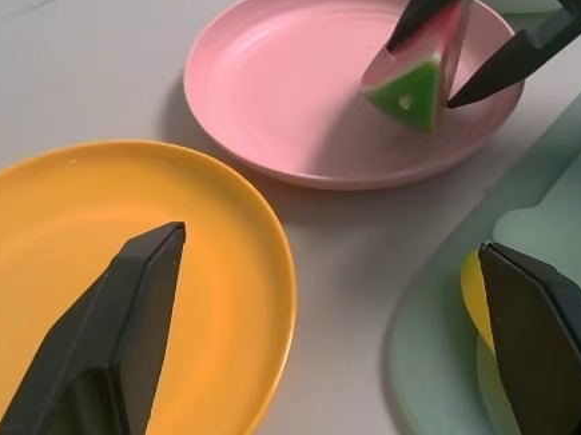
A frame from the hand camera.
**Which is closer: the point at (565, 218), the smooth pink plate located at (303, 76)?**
The closer one is the point at (565, 218).

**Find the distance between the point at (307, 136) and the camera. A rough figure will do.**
Looks like 30cm.

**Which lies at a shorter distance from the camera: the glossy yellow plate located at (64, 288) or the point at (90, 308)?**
The point at (90, 308) is nearer the lens.

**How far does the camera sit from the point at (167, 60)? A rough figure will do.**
36cm.

